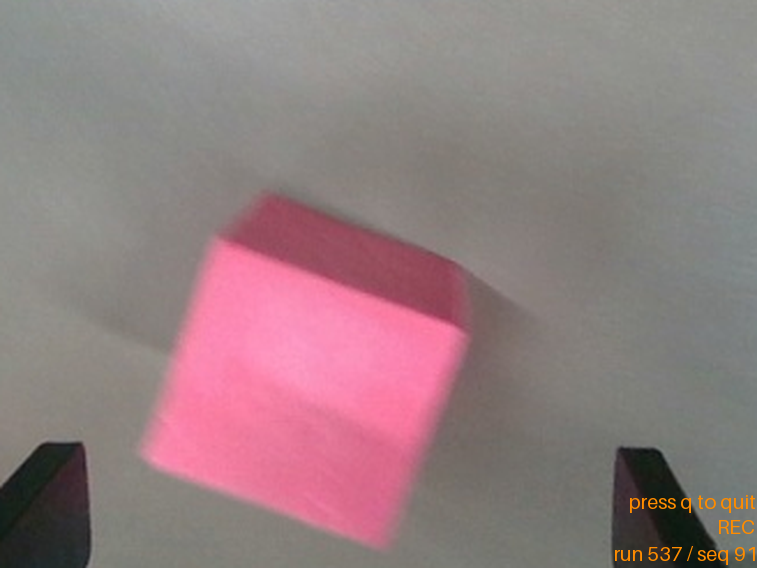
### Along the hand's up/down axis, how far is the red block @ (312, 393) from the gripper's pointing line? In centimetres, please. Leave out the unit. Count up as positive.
0.3

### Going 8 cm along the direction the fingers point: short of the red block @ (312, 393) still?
No

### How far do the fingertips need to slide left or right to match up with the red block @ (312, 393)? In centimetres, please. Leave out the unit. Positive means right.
-1.2

